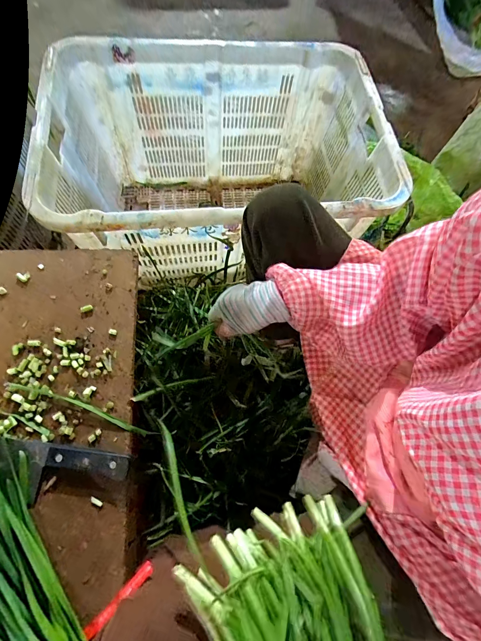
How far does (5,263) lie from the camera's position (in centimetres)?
45.1

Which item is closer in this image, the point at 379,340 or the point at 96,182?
the point at 379,340

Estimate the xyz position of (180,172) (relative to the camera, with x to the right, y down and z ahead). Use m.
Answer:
(-0.184, -0.456, 0.915)

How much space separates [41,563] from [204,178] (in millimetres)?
946

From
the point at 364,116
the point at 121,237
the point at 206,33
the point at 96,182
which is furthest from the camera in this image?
the point at 206,33

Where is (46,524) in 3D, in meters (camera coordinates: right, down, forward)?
(-0.223, 0.234, 0.341)

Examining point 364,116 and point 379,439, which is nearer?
point 379,439

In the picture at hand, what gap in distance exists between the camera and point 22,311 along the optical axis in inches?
16.94

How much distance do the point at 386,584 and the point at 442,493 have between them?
182 millimetres

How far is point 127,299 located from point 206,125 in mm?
605

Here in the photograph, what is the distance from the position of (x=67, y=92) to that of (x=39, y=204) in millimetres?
348

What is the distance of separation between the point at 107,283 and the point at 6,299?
0.469ft

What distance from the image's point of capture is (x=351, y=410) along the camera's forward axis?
1.358 feet

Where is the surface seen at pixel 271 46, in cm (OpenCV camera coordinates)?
(6.7, -59.1, 64.1)

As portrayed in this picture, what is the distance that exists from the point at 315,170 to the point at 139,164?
1.700 feet

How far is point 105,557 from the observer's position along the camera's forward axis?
33.7 centimetres

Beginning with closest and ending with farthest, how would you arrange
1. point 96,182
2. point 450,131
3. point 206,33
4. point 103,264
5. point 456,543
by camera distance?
point 456,543, point 103,264, point 96,182, point 206,33, point 450,131

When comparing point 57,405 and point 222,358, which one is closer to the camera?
point 57,405

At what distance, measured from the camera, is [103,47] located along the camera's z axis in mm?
610

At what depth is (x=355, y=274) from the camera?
372 mm

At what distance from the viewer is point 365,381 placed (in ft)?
1.368

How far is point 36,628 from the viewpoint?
0.961ft

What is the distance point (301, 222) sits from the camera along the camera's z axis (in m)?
0.404
